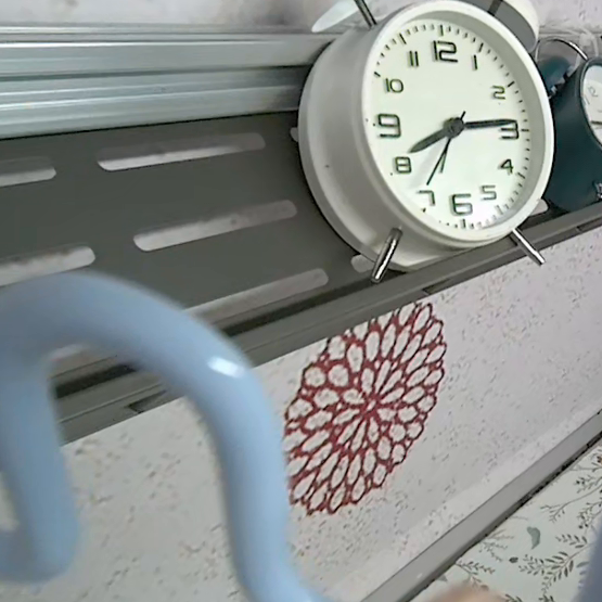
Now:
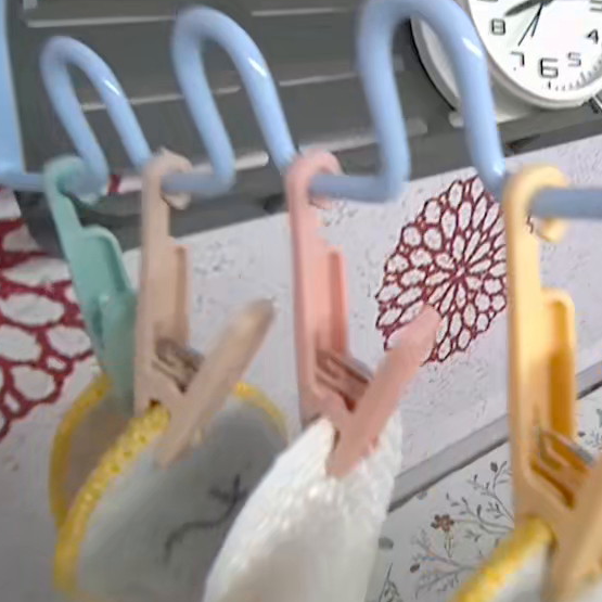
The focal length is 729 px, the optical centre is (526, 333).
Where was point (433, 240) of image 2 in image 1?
[339, 377]
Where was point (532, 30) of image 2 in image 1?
[440, 166]
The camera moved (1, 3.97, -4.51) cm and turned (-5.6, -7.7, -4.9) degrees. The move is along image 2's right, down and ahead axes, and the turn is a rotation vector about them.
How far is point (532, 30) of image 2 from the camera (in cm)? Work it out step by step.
Same point in image 1: (440, 166)
Lens distortion: small, but non-square pixels can throw off triangulation
Depth: about 36.4 cm
